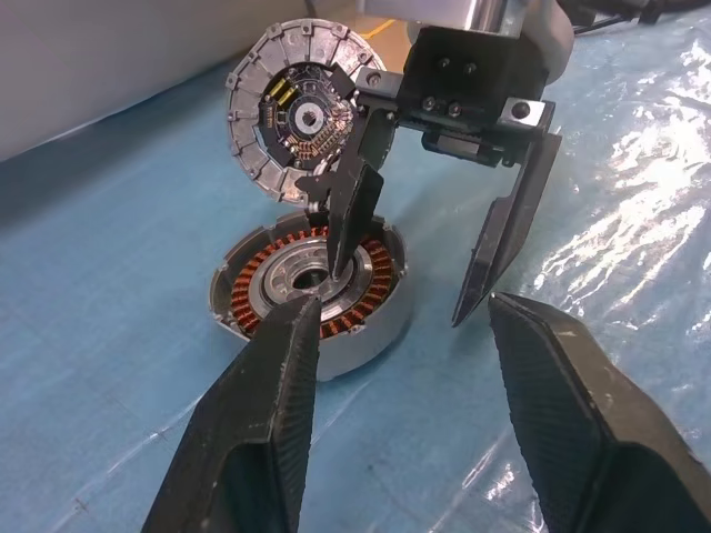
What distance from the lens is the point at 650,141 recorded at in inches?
11.12

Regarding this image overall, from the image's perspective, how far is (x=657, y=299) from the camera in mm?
196

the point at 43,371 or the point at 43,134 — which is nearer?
the point at 43,371

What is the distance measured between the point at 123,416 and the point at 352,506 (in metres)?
0.12

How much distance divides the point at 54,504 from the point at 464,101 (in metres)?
0.23

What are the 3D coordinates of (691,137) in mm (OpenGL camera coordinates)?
(217, 90, -279)

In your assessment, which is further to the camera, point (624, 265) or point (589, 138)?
point (589, 138)

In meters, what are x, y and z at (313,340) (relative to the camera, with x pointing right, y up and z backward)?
(-0.009, -0.014, -0.093)

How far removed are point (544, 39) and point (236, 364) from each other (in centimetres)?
15.0

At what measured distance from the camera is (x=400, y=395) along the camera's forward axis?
18.1 cm

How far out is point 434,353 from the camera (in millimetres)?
194

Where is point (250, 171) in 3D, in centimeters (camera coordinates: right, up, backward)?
(-5.5, 5.4, -22.7)

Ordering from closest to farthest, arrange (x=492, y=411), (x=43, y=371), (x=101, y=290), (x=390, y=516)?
1. (x=390, y=516)
2. (x=492, y=411)
3. (x=43, y=371)
4. (x=101, y=290)

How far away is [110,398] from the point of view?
21.1cm

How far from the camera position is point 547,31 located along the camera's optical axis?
0.481 ft

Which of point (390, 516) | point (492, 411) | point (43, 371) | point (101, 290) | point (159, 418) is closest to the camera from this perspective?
point (390, 516)

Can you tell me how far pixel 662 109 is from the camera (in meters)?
0.31

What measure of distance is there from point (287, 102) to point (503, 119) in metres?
0.11

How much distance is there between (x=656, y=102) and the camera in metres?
0.32

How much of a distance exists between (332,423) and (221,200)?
208 millimetres

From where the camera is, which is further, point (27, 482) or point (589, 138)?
point (589, 138)

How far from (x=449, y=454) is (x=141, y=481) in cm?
12.4

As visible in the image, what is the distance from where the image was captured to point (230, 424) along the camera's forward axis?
64 millimetres
